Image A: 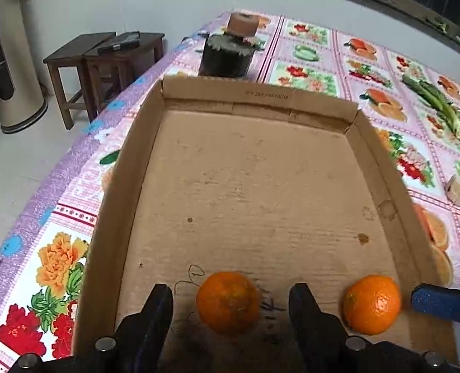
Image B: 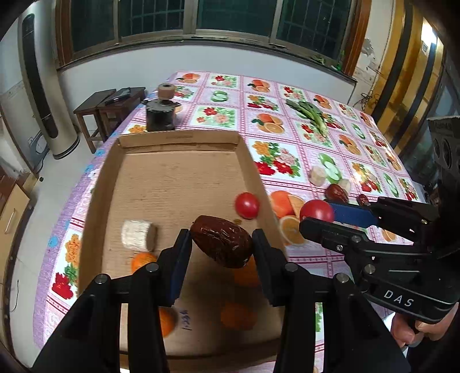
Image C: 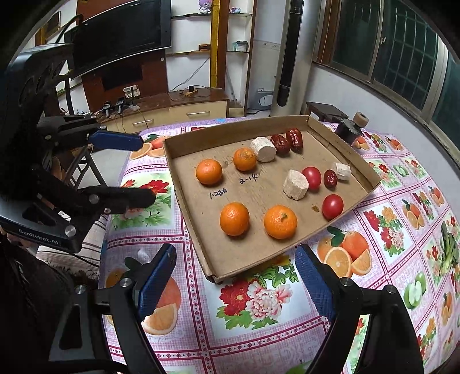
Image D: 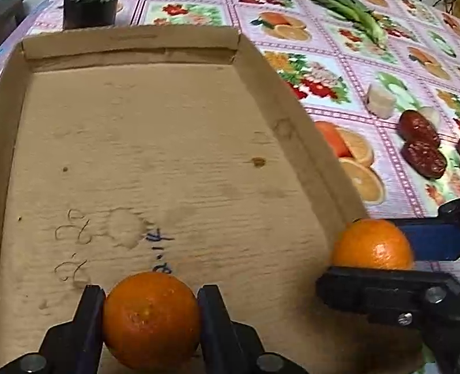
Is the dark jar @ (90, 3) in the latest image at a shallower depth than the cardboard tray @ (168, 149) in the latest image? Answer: No
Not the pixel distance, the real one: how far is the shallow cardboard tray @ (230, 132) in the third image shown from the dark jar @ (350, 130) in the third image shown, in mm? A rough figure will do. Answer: About 254 mm
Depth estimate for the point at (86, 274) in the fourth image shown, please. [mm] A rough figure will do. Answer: About 166 mm
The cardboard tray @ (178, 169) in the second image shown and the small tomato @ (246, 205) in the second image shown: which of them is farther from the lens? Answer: The cardboard tray
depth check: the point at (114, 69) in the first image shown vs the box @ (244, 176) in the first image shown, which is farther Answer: The point at (114, 69) in the first image shown
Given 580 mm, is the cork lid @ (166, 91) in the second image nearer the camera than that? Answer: Yes
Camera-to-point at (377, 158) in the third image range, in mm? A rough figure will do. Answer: About 340 mm
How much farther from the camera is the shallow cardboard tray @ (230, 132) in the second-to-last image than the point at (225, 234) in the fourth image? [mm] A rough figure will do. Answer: 80 mm
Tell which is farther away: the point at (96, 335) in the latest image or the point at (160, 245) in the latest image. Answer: The point at (160, 245) in the latest image
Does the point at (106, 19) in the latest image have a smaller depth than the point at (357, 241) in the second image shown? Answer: No
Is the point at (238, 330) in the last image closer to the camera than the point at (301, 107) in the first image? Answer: Yes
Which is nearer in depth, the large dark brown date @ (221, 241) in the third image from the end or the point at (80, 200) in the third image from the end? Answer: The large dark brown date @ (221, 241) in the third image from the end
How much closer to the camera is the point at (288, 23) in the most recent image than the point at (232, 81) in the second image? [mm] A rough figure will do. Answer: 89 mm
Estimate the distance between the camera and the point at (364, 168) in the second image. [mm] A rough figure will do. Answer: About 333 mm
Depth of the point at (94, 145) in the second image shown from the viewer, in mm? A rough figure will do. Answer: About 1346 mm
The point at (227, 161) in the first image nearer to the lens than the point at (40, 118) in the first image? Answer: Yes
